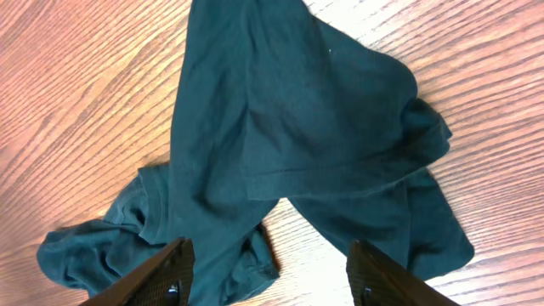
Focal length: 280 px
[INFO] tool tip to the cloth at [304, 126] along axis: 13.7 cm
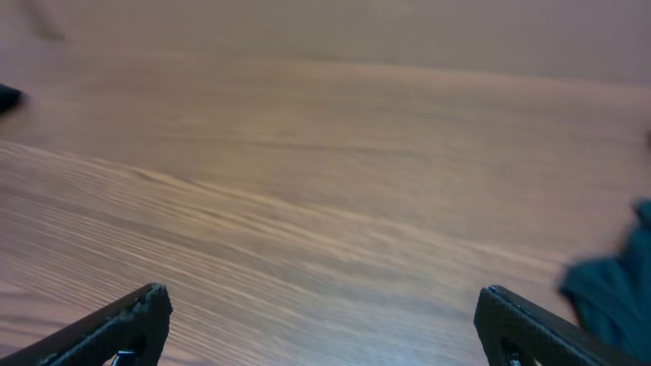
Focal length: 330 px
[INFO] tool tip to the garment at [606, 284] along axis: 12.2 cm
